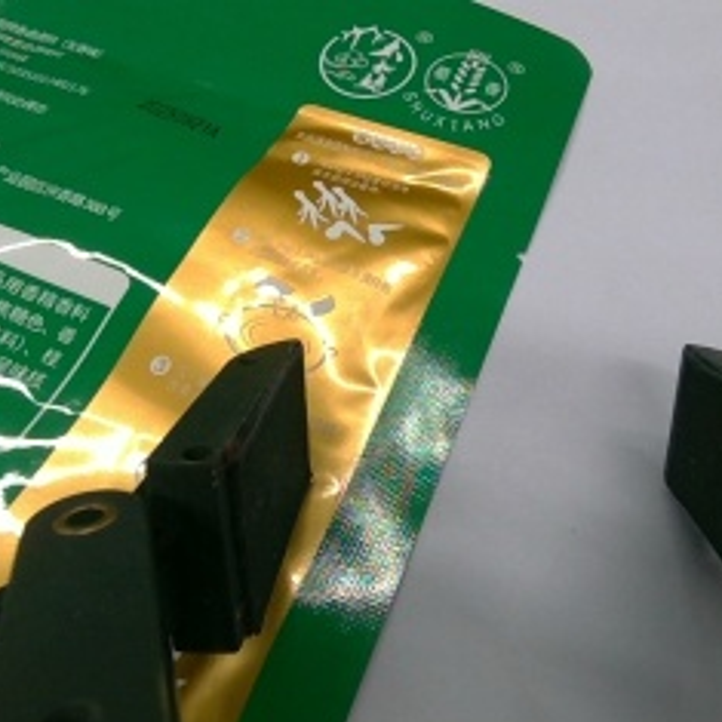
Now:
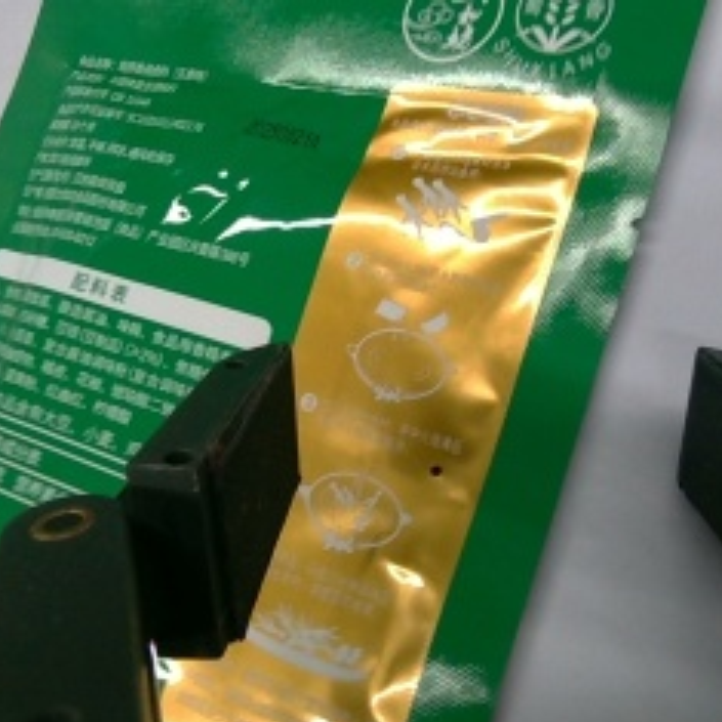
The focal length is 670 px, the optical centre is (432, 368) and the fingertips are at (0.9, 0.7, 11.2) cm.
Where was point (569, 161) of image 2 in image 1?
[463, 197]
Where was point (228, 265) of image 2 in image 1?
[92, 215]
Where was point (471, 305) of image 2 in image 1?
[361, 296]
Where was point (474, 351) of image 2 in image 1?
[359, 337]
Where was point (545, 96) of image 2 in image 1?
[446, 143]
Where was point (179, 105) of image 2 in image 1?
[63, 69]
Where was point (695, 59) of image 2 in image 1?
[570, 141]
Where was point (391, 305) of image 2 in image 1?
[277, 282]
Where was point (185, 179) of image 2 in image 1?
[56, 130]
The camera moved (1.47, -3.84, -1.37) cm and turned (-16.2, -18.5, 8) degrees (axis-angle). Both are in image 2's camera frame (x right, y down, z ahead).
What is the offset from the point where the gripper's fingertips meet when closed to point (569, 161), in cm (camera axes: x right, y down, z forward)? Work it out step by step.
Match in image 1: (463, 197)
Lens distortion: small
Corrected for the turn = (463, 197) rotated by (16.2, 18.5, -8) degrees = (666, -70)
Disparity in y = -70 - 161 = -231 px
Pixels from centre = -70 - 368 = -438 px
Depth = (focal length * move down - pixels from centre * move ahead) / disparity = (670 * (-3.84) - (-438) * (-1.37)) / (-231) = (-2572.8 - 600.06) / (-231) = -3172.86 / (-231) = 13.7 cm
Right of the camera = (x - centre x) * depth / focal length = (569 - 432) * 13.7 / 670 = 2.8 cm
Down from the camera = (y - centre y) * depth / focal length = (161 - 368) * 13.7 / 670 = -4.2 cm
Offset = (right, down, depth) - fingertips = (2.8, -4.2, 13.7) - (0.9, 0.7, 11.2) = (1.9, -4.9, 2.5) cm
Would closing now pinch that exact spot? no
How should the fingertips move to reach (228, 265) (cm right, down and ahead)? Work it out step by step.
Match in image 1: (92, 215)
Lens distortion: small
Corrected for the turn = (92, 215) rotated by (16.2, 18.5, -8) degrees = (284, 61)
Disparity in y = 61 - 265 = -204 px
Pixels from centre = 61 - 368 = -307 px
Depth = (focal length * move down - pixels from centre * move ahead) / disparity = (670 * (-3.84) - (-307) * (-1.37)) / (-204) = (-2572.8 - 420.59) / (-204) = -2993.39 / (-204) = 14.7 cm
Right of the camera = (x - centre x) * depth / focal length = (228 - 432) * 14.7 / 670 = -4.5 cm
Down from the camera = (y - centre y) * depth / focal length = (265 - 368) * 14.7 / 670 = -2.3 cm
Offset = (right, down, depth) - fingertips = (-4.5, -2.3, 14.7) - (0.9, 0.7, 11.2) = (-5.4, -3.0, 3.5) cm
Would closing now pinch that exact spot? no
